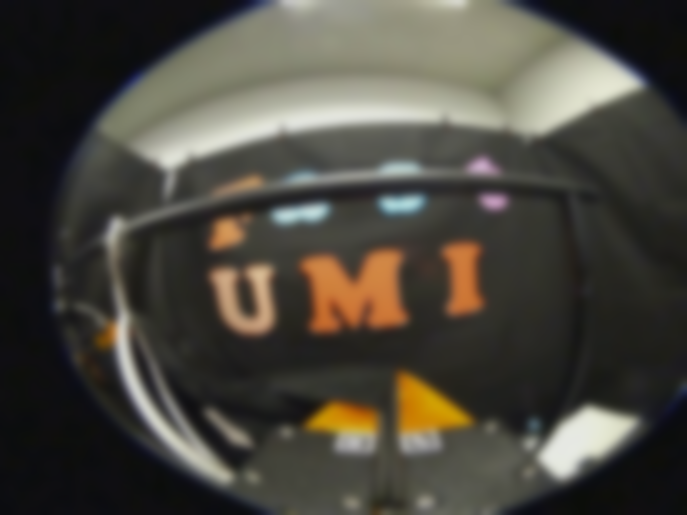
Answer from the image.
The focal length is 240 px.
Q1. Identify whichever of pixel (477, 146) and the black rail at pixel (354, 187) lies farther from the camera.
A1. Of pixel (477, 146) and the black rail at pixel (354, 187), the more remote from the camera is pixel (477, 146).

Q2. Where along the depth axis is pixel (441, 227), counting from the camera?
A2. The camera is separated from pixel (441, 227) by 807 millimeters.

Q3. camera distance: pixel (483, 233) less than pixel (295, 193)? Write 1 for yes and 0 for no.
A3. 0

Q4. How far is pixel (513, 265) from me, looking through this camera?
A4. Pixel (513, 265) has a depth from the camera of 766 millimeters.

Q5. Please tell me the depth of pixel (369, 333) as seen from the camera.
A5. In this image, the depth of pixel (369, 333) is roughly 791 millimeters.

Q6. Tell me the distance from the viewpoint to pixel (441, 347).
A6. From the viewpoint of this photo, pixel (441, 347) is 761 millimeters away.

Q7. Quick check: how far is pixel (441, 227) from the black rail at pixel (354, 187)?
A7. Measured point to point, pixel (441, 227) and the black rail at pixel (354, 187) are 774 millimeters apart.

